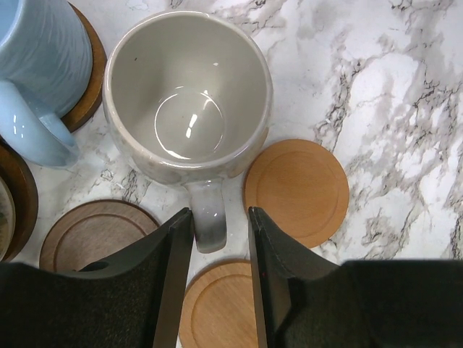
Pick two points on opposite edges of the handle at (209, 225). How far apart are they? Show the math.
Physical span ~ 3.5 cm
Edge pixels: (203, 185), (214, 250)
Span in pixels = sqrt((214 - 203)**2 + (250 - 185)**2) = 66 px
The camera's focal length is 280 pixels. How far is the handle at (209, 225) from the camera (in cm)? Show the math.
Distance from the camera = focal length * physical span / span in pixels = 280 * 3.5 / 66 = 14.8 cm
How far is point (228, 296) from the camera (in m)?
0.22
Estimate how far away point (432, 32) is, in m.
0.26
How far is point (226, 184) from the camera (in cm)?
22.7
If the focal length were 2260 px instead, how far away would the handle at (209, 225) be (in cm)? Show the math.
Distance from the camera = focal length * physical span / span in pixels = 2260 * 3.5 / 66 = 119.8 cm
